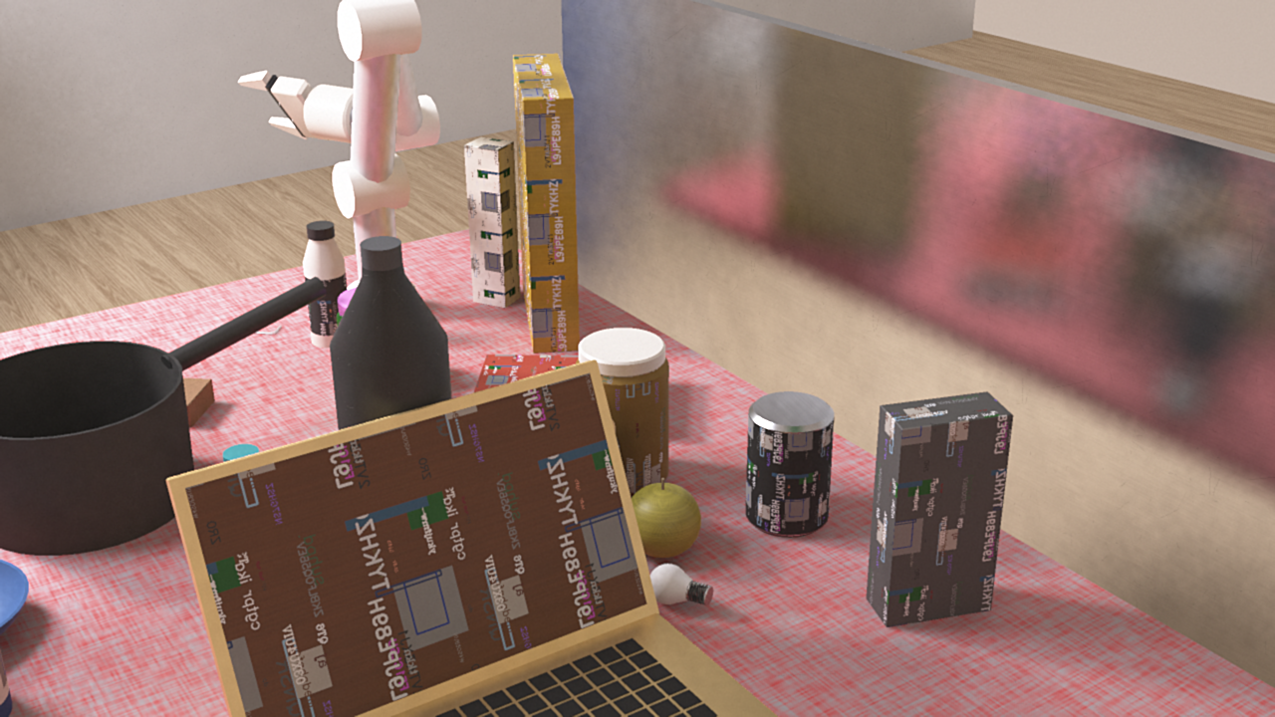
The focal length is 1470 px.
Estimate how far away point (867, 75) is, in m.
1.508
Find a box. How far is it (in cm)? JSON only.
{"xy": [492, 221], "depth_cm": 170.8}
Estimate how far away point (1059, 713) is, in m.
1.063
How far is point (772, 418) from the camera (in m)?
1.248
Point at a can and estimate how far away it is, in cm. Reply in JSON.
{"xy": [789, 463], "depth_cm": 124.6}
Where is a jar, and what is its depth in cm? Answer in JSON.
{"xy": [635, 398], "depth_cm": 130.0}
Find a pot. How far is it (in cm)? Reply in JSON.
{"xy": [112, 461], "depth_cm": 124.4}
